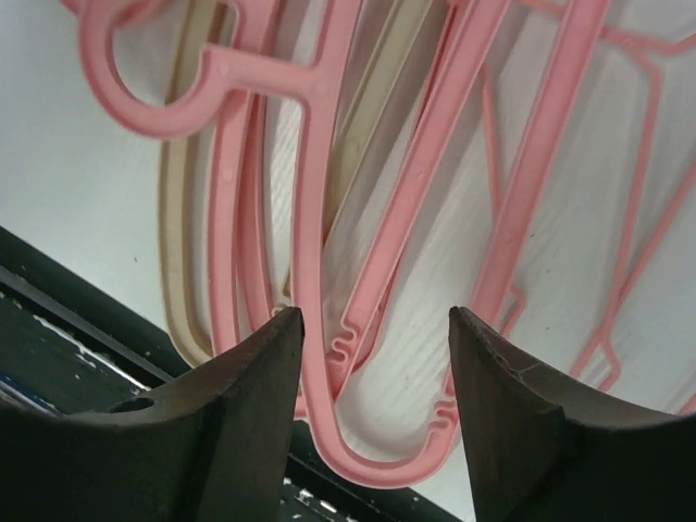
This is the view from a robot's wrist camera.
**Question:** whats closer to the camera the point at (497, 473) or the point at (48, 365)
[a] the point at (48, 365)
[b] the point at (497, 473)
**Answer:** [b]

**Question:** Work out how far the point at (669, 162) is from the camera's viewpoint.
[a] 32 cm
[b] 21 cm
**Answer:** [b]

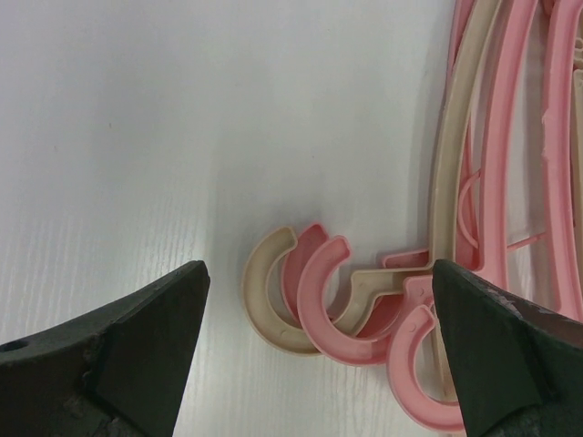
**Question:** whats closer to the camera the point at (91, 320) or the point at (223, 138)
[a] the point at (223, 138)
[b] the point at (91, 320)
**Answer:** [b]

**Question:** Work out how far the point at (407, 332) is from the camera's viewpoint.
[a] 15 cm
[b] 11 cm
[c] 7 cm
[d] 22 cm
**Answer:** [d]

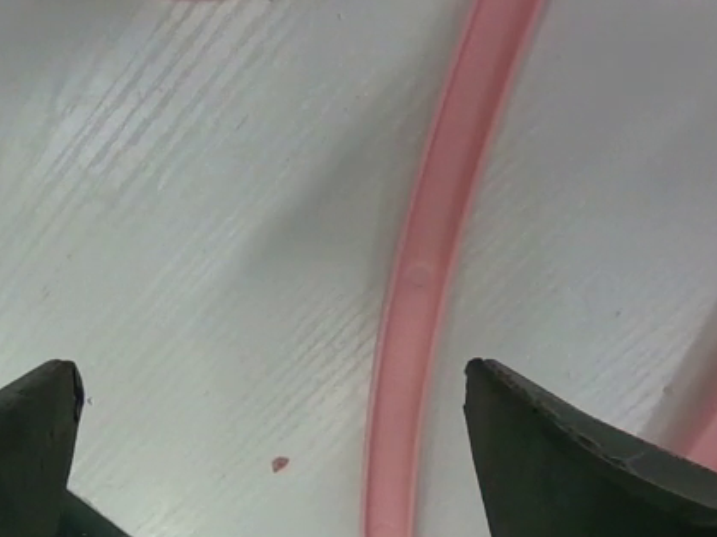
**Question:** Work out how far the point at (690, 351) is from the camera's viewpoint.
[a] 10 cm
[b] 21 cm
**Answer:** [b]

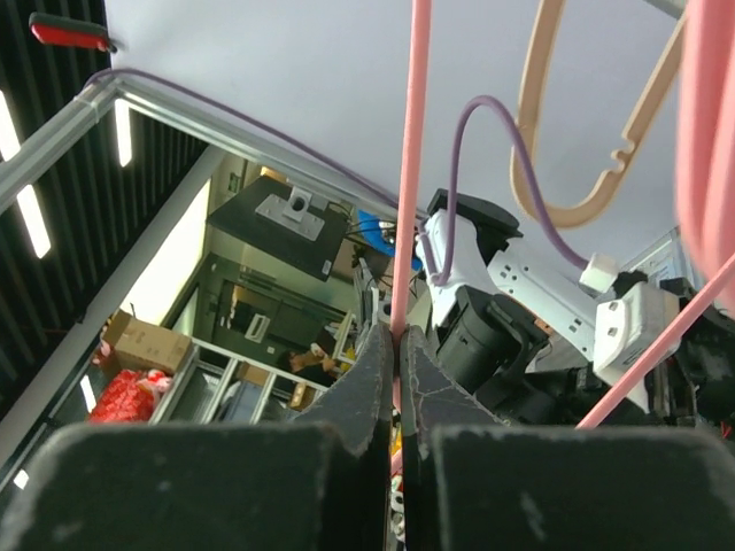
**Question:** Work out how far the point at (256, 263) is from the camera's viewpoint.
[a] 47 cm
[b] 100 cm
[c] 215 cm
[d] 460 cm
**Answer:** [d]

